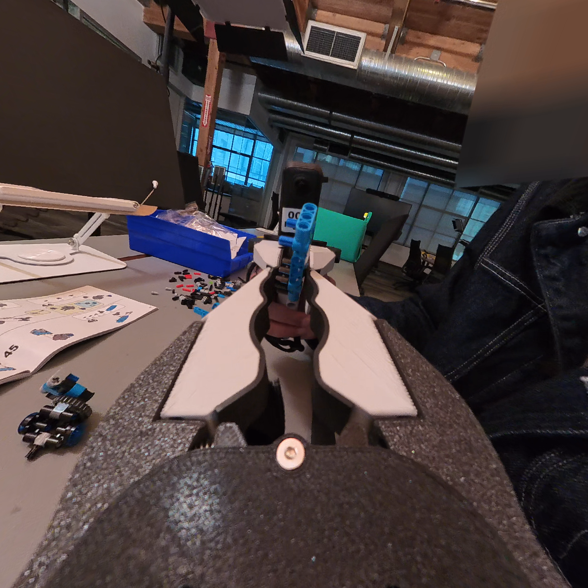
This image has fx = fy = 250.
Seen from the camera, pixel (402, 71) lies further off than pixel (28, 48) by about 251.9 cm.
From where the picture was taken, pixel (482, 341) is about 28.7 cm away.
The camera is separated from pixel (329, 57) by 284.9 cm.
